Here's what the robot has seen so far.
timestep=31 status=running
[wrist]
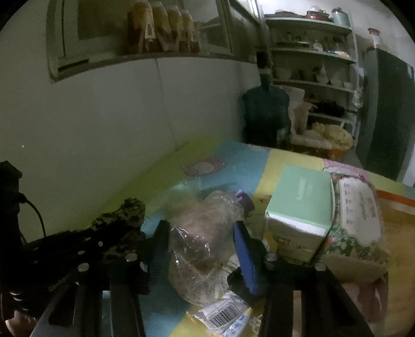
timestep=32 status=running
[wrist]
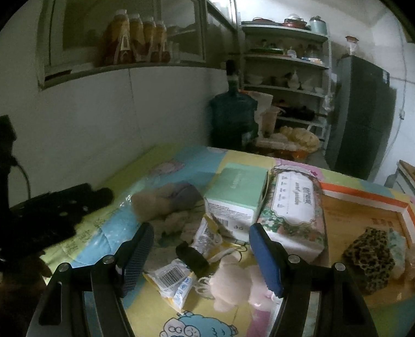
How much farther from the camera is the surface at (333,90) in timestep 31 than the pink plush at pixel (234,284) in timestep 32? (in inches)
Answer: 49 inches
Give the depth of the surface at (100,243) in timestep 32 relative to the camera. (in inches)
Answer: approx. 8 inches
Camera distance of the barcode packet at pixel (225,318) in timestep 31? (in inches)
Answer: approx. 4 inches
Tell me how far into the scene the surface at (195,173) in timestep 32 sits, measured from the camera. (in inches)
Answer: approx. 14 inches
